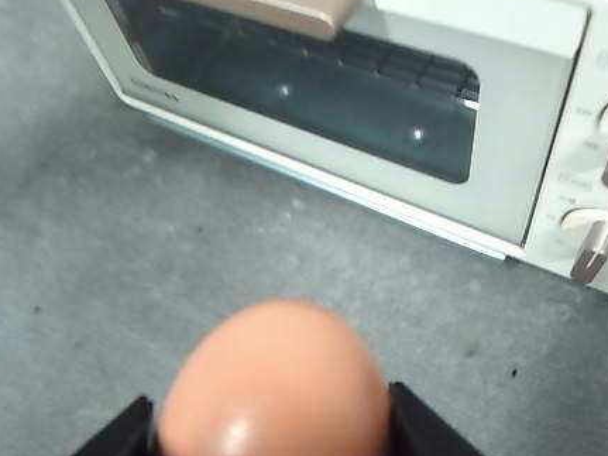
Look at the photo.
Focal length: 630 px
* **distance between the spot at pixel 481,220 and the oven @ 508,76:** 11.2 centimeters
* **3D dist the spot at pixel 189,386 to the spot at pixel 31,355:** 34.3 centimeters
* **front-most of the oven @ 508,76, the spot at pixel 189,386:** The spot at pixel 189,386
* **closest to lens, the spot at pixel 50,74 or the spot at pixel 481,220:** The spot at pixel 481,220
